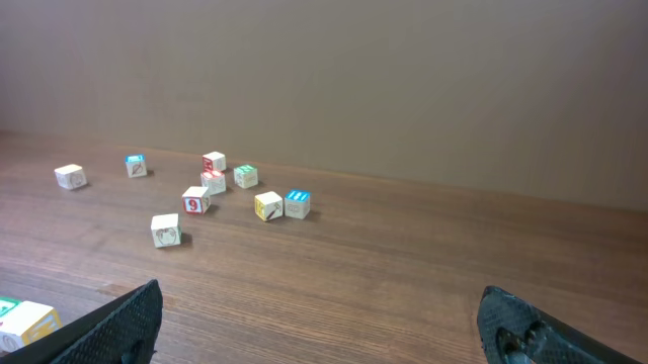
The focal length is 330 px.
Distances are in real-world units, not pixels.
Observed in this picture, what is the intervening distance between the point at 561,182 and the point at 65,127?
1.048 m

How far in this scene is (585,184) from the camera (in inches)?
21.92

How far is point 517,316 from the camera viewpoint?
0.252 feet

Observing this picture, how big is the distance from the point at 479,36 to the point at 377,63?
6.27 inches

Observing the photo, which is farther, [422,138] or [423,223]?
[422,138]

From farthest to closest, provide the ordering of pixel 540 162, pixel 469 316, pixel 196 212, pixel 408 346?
pixel 540 162
pixel 196 212
pixel 469 316
pixel 408 346

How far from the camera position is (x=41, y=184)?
548 mm

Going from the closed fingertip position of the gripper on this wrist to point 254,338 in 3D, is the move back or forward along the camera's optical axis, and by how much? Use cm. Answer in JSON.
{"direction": "forward", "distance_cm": 20.4}

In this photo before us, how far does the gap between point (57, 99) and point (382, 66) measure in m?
0.725

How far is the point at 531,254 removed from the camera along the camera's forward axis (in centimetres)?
43.1

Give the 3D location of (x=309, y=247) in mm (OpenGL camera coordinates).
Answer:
(-15, -86, -426)

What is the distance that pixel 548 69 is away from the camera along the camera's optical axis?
0.498 m

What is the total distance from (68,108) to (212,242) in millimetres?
590

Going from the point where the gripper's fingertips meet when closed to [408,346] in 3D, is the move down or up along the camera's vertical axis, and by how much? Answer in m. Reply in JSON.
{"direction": "down", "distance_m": 0.116}

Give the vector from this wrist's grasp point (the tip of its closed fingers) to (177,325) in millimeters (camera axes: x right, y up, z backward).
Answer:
(-135, -101, -213)

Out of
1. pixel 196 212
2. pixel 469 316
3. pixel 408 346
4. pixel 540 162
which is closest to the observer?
pixel 408 346

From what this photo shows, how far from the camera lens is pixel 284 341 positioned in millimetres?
297

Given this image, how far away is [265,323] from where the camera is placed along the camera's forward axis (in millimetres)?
314

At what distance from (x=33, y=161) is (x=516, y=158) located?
906 millimetres

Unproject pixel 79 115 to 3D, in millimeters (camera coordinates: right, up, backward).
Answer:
(-551, 149, -742)

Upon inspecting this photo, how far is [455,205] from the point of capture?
0.544 meters

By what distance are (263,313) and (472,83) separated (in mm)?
467

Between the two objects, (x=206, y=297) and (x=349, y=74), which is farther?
(x=349, y=74)

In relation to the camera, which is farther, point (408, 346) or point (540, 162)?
point (540, 162)

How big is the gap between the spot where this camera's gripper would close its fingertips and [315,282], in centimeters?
28.4

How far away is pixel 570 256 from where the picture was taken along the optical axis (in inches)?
17.05

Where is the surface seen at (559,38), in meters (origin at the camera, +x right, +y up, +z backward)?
(0.352, 0.210, -0.480)
